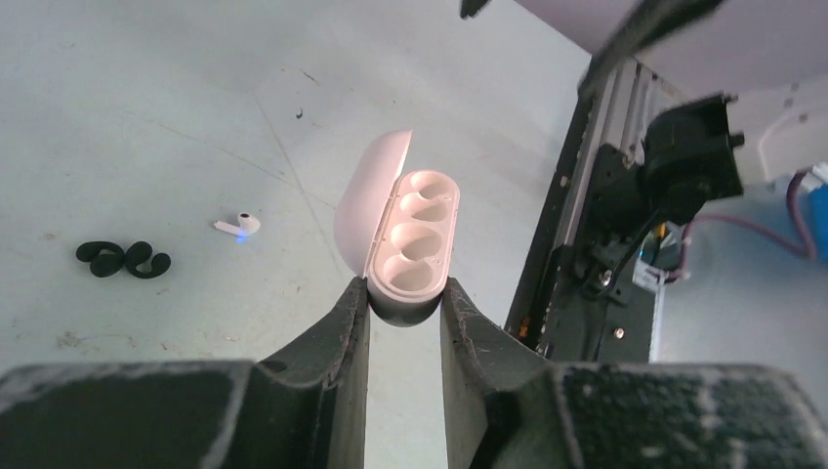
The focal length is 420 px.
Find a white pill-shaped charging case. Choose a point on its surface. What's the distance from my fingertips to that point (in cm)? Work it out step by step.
Where the fingertips would meet: pixel (409, 285), depth ≈ 14.9 cm
White pill-shaped charging case: pixel (394, 217), depth ≈ 13.5 cm
Ahead = object depth − fingertip depth = 13.5 − 14.9 = -1.4 cm
Right of the fingertips ≈ -0.5 cm
Down from the fingertips ≈ -2.3 cm
Distance = √(ahead² + right² + down²) = √((-1.4)² + (-0.5)² + (-2.3)²) = 2.7 cm
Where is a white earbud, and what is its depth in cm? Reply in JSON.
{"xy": [248, 222], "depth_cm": 31.1}
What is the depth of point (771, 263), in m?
0.547
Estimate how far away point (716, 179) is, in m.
0.338
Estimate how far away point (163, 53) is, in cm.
35.3
